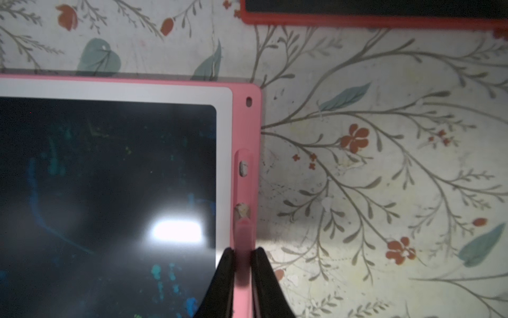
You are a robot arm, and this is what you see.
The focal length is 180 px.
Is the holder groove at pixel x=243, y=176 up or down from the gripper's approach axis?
In the gripper's frame, pointing straight at the holder groove at pixel x=243, y=176 requires the gripper to move up.
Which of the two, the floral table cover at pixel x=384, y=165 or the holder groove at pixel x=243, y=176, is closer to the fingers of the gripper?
closer: the holder groove
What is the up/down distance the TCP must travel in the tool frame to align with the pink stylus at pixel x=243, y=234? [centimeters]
Moving 0.8 cm up aligns it.
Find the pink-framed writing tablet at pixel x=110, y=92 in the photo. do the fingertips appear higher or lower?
The fingertips are lower in the photo.
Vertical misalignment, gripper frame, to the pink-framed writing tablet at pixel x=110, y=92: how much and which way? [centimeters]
Shift 7.4 cm up to line up.
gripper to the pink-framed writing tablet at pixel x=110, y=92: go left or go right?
For the pink-framed writing tablet at pixel x=110, y=92, it's left.
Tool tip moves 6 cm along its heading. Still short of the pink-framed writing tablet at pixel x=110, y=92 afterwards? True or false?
false
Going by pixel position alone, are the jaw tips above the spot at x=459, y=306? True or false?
True.
